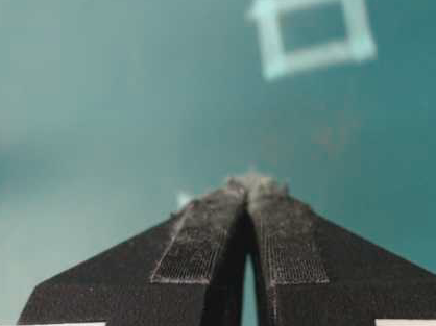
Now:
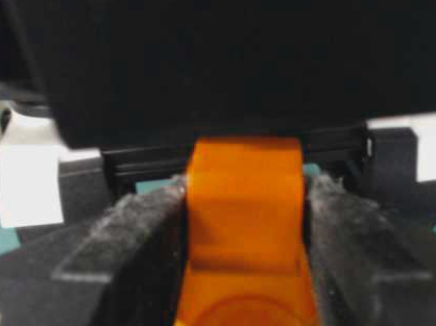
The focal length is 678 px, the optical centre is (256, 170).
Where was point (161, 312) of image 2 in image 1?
on the gripper
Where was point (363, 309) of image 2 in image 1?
on the gripper
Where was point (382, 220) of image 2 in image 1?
on the gripper
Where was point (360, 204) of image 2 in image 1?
on the gripper
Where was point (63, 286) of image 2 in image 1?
on the gripper
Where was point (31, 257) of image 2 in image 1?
on the gripper
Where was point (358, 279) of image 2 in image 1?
on the gripper
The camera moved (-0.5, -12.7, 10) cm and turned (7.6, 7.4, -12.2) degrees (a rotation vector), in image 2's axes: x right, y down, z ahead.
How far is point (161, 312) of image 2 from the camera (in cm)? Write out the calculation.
Same point in image 1: it moves with the camera, so can't triangulate
Estimated depth ≈ 13.3 cm
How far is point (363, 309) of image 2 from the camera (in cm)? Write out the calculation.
Same point in image 1: it moves with the camera, so can't triangulate
Estimated depth ≈ 9.4 cm
